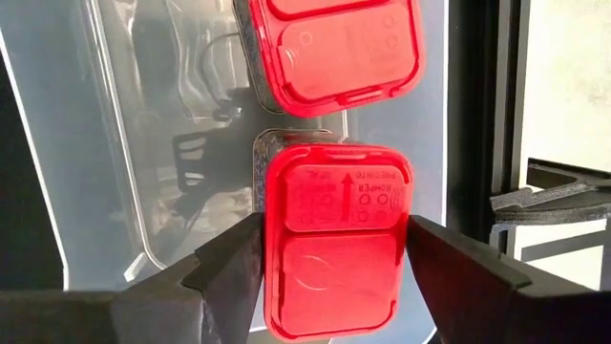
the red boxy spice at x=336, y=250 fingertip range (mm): 17
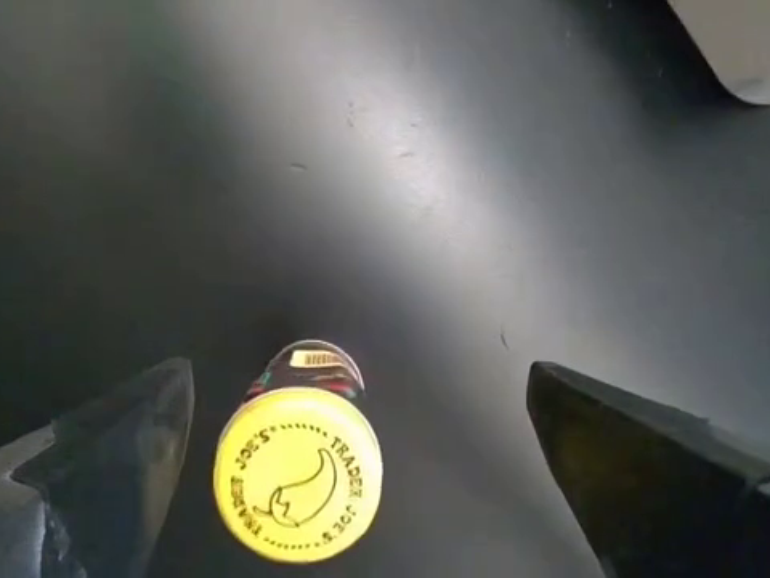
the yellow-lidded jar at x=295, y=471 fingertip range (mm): 50
